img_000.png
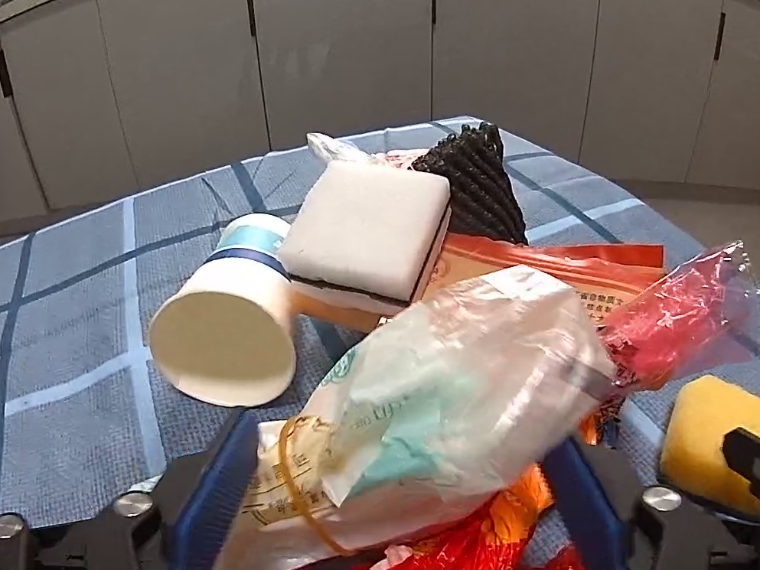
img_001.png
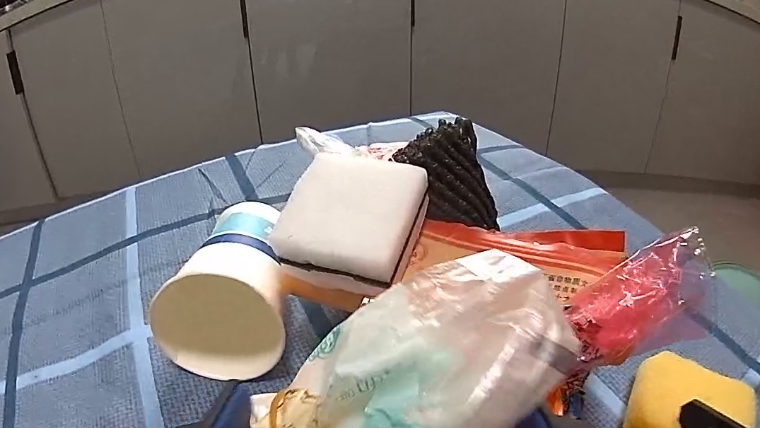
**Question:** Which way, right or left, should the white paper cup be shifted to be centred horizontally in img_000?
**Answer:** Right.

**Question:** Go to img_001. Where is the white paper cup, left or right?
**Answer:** Left.

